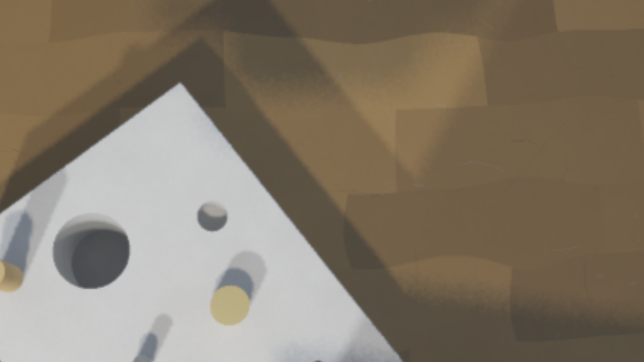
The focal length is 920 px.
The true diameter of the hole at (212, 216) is 1 centimetre.
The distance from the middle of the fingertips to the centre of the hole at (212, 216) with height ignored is 7 centimetres.
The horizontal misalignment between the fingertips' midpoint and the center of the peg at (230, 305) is 4 centimetres.
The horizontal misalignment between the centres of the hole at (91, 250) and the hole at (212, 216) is 5 centimetres.
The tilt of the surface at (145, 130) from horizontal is 0 degrees.
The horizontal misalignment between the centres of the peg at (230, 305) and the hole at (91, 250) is 5 centimetres.
